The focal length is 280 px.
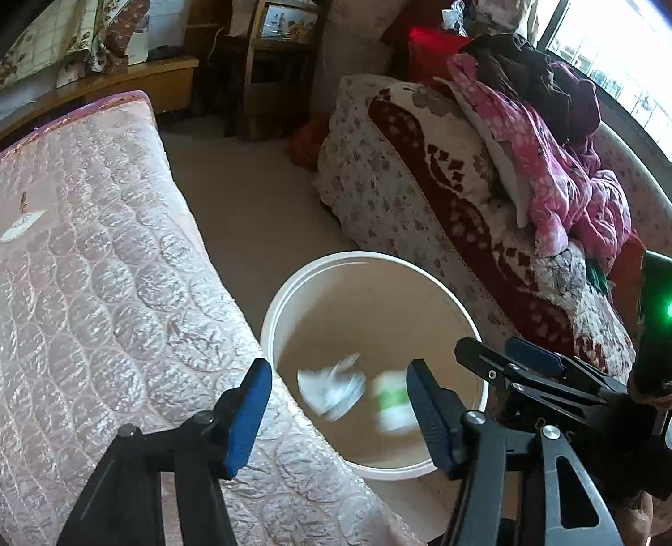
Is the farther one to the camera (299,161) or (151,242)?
(299,161)

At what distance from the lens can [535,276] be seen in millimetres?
426

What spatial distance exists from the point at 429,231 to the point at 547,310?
12.11 inches

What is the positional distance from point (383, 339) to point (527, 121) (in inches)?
21.48

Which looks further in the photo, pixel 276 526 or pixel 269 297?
pixel 269 297

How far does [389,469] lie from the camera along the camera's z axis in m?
0.196

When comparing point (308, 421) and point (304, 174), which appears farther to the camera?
point (304, 174)

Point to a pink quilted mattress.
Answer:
(92, 278)

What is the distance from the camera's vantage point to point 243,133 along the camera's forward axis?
113.3 centimetres

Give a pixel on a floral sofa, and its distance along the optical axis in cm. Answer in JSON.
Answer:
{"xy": [427, 202], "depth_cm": 55.7}

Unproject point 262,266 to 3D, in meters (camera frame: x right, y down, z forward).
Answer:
(-0.206, -0.021, 0.753)

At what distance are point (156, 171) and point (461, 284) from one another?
1.882 feet

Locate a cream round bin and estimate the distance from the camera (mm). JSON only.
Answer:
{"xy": [293, 292], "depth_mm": 287}

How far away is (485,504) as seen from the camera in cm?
3.6

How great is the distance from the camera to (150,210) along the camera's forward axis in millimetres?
186

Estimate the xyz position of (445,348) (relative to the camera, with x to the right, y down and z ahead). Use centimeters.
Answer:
(15.2, 10.3, 35.1)

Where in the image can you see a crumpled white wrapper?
(331, 388)

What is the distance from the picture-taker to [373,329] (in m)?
0.439

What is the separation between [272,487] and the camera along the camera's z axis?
0.328 ft

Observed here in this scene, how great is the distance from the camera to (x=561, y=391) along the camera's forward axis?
9.0cm

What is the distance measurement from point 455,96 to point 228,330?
0.695m
